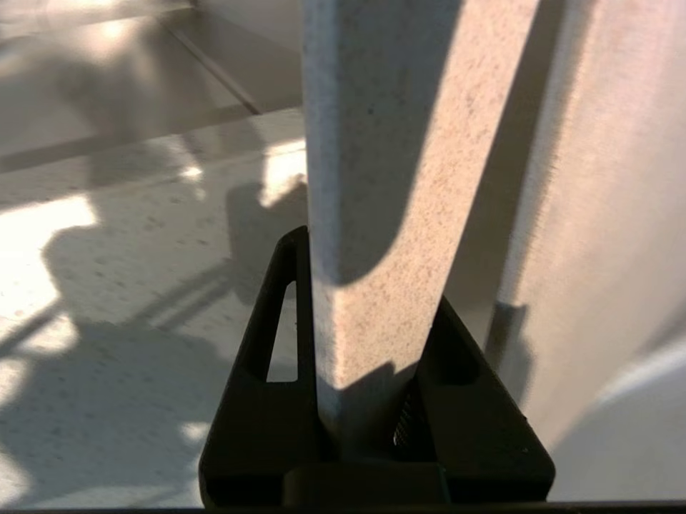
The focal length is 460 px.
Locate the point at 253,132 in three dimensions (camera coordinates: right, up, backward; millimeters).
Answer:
(-35, 48, -177)

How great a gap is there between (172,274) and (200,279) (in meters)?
0.012

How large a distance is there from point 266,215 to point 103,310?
7.5 cm

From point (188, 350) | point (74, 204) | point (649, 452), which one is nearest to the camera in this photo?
point (74, 204)

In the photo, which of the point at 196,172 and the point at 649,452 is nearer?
the point at 196,172

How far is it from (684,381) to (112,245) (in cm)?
32.7

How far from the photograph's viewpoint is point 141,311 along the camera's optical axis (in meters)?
0.183

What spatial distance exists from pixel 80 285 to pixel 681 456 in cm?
30.8

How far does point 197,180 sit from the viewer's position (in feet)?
0.540

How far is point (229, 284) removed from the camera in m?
0.193

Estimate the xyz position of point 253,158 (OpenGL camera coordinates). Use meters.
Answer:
(-0.033, 0.036, -0.168)

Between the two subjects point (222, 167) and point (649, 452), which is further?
point (649, 452)

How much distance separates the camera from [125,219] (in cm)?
16.2

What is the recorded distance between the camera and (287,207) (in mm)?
184

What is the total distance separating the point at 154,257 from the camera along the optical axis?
0.174 metres

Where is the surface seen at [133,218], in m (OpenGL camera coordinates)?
(-0.077, 0.014, -0.162)

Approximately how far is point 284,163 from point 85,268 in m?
0.084

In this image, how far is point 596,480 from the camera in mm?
251

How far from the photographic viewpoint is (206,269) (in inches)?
7.28

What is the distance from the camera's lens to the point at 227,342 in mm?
209

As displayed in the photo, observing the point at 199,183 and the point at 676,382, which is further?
the point at 676,382

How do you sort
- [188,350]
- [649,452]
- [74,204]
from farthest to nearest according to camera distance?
[649,452], [188,350], [74,204]
